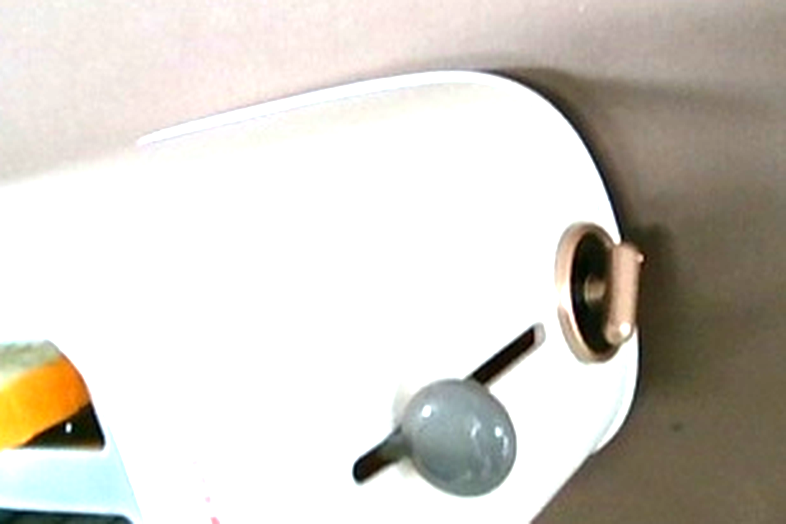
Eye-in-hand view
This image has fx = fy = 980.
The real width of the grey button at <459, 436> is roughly 23 millimetres.
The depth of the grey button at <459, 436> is 187 millimetres.
